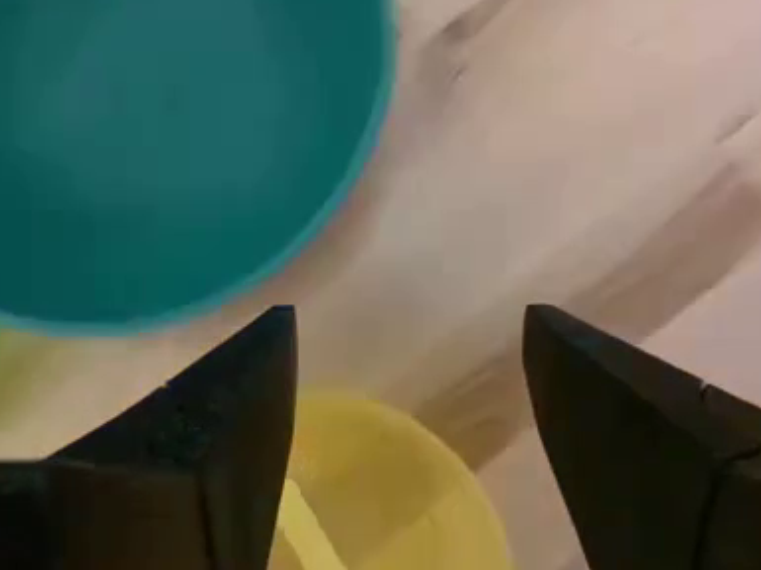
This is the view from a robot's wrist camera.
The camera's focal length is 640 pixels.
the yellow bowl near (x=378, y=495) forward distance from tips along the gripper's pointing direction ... 86 mm
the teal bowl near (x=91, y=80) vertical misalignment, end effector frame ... up by 26 mm
